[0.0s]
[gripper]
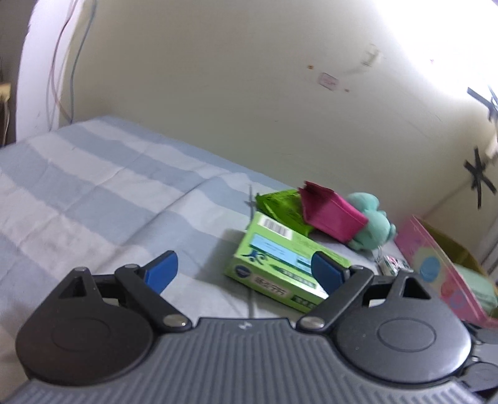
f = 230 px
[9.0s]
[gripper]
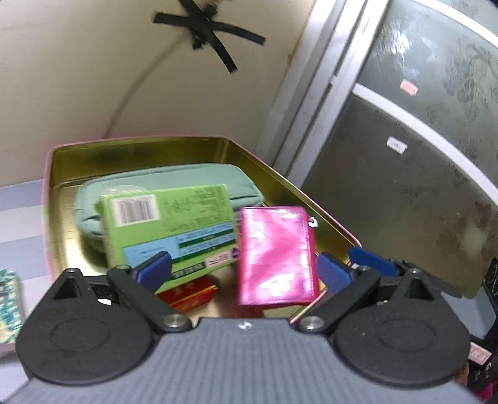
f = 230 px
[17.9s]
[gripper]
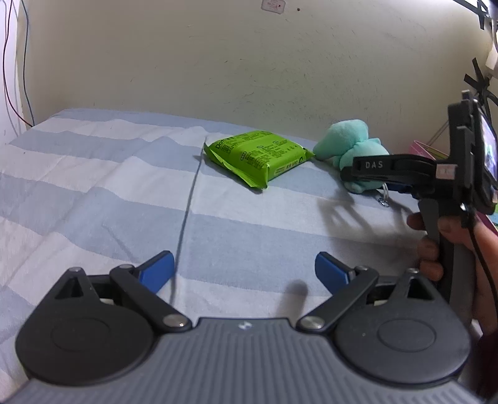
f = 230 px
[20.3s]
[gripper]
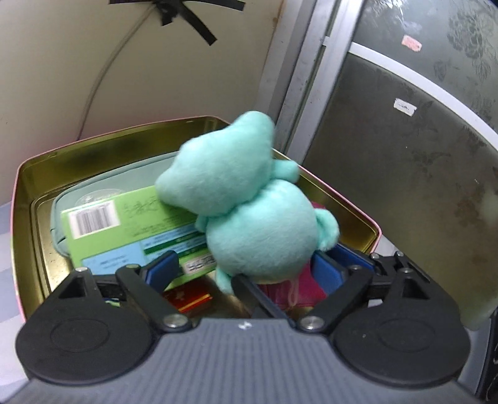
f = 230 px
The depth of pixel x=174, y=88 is 33 centimeters.
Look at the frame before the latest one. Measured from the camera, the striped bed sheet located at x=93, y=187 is 19 centimeters away.
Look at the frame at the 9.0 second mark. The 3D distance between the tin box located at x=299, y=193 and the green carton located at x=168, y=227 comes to 20 centimeters.
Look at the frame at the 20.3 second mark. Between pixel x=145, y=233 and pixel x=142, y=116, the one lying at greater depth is pixel x=142, y=116.
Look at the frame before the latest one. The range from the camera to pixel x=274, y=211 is 21 centimeters.
